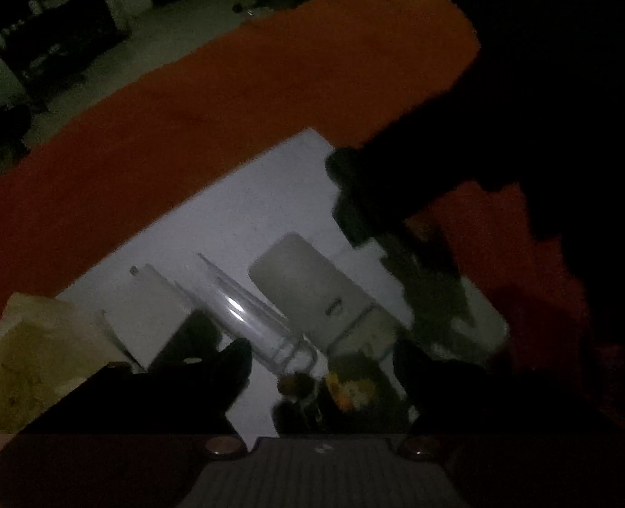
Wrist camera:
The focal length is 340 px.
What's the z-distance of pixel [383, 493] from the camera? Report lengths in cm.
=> Roughly 4.5cm.
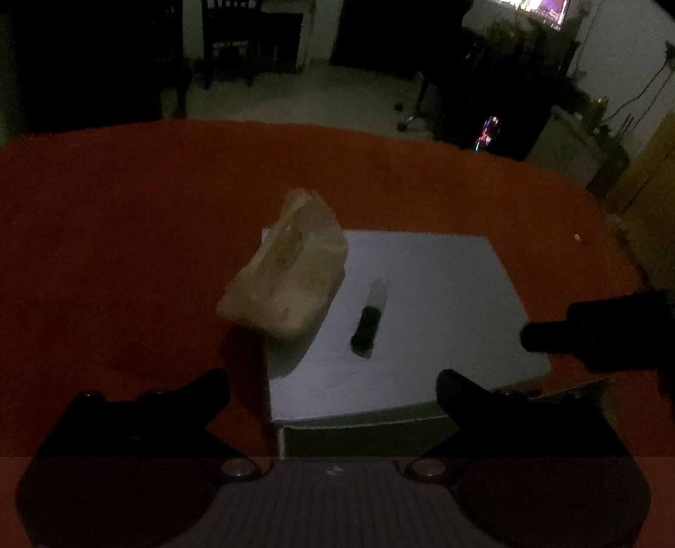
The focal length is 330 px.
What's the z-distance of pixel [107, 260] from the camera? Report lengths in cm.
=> Roughly 36.5cm.
